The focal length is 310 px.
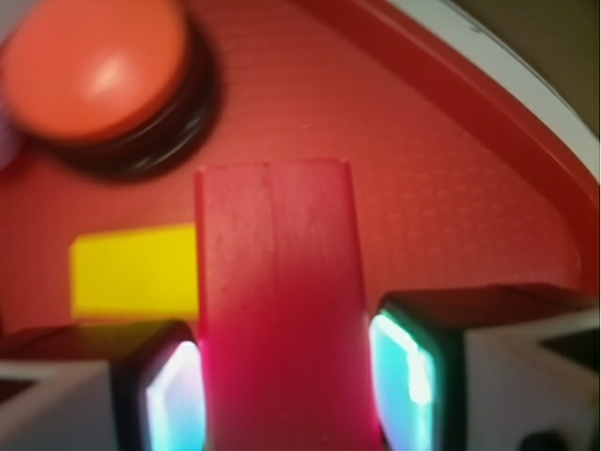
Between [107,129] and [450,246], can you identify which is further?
[450,246]

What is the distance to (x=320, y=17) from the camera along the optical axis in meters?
0.139

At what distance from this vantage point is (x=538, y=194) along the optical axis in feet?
0.458

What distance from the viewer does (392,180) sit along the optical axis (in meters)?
0.137

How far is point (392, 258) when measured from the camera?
0.438ft

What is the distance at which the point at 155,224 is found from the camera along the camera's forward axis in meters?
0.128

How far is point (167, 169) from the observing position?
0.131 metres

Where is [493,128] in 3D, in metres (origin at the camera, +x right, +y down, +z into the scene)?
(0.092, -0.045, 0.131)

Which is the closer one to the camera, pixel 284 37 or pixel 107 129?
pixel 107 129

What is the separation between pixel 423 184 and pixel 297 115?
2.55 inches

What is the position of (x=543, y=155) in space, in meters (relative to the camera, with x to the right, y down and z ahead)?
(0.112, -0.032, 0.125)

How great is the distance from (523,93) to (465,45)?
0.039 meters

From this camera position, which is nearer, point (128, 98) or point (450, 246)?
point (128, 98)

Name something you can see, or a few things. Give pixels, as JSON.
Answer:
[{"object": "red block", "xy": [277, 310]}]

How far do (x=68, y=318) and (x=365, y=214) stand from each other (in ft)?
0.439

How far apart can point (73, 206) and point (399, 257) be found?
142 millimetres

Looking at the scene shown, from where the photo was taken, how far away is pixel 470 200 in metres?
0.139

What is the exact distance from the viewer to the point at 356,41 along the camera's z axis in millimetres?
139
